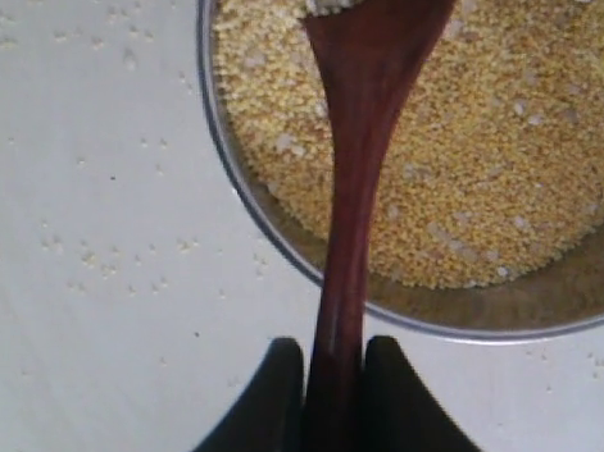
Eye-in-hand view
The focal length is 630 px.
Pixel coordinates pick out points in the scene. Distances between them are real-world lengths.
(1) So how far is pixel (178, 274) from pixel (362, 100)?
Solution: It comes to 0.134 metres.
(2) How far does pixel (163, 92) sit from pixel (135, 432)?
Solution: I'd say 0.136 metres.
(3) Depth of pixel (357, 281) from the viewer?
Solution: The depth is 0.105 metres.
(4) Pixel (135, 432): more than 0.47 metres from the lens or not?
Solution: No
